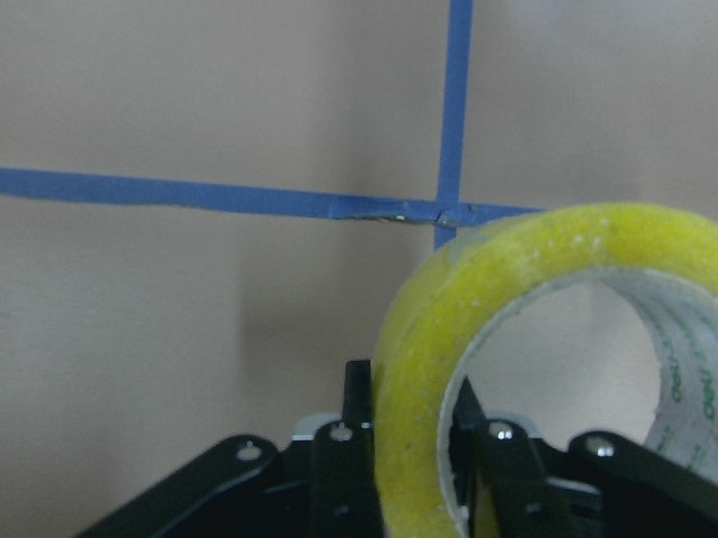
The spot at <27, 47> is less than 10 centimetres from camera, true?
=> No
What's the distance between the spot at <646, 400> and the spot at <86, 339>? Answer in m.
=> It's about 0.249 metres.
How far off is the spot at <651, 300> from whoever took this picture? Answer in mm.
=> 153 millimetres.
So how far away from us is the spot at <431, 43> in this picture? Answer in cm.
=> About 21.6 centimetres from the camera.
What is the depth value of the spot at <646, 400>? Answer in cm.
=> Roughly 25.6 centimetres from the viewpoint.
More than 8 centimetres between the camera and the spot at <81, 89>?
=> Yes
